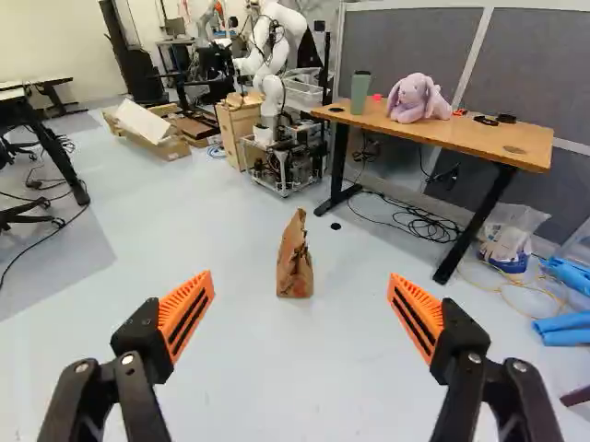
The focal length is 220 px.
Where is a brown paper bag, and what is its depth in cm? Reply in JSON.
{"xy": [295, 261], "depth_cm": 97.2}
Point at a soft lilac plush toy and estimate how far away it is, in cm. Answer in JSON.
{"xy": [417, 99], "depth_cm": 97.2}
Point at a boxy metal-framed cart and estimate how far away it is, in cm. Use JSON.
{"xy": [281, 166], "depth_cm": 155.0}
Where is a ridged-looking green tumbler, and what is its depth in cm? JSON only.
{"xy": [359, 92], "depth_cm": 109.3}
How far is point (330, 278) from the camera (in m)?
1.202
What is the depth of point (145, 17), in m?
4.857
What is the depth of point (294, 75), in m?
2.075
